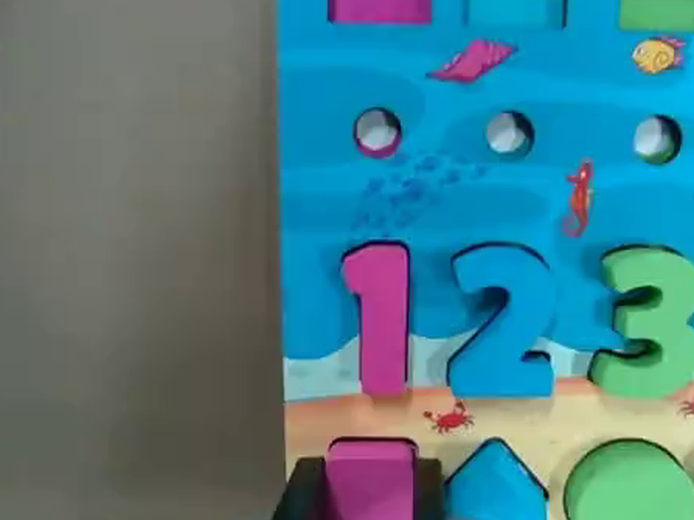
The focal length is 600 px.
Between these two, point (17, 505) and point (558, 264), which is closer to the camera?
point (558, 264)

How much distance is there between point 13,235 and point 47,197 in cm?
1.4

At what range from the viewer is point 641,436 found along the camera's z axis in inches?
5.98

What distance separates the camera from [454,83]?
0.145m

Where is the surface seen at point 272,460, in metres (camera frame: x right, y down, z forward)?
(-0.020, 0.055, 0.164)

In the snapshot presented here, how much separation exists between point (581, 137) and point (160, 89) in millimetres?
104

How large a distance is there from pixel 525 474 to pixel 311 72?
0.115 metres

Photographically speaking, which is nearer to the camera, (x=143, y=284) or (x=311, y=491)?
(x=311, y=491)

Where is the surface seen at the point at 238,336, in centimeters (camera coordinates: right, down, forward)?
(-2.8, 2.0, 16.1)

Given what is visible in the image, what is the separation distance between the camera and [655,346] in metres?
0.145

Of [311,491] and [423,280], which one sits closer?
[311,491]

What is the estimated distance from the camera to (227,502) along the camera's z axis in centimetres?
16.7

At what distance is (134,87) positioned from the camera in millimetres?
156

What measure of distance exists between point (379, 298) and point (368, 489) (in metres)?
0.048

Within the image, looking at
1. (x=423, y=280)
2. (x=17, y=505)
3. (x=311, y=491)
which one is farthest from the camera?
(x=17, y=505)

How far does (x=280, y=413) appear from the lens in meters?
0.163

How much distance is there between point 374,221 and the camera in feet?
0.492

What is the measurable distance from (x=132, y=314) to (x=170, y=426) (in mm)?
32

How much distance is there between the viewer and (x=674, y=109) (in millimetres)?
142

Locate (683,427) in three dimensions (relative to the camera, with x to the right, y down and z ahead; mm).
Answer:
(90, 45, 151)

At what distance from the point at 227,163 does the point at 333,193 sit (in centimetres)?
2.8

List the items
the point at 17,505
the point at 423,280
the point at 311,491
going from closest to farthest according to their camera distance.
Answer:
the point at 311,491 < the point at 423,280 < the point at 17,505

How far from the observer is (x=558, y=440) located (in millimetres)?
154
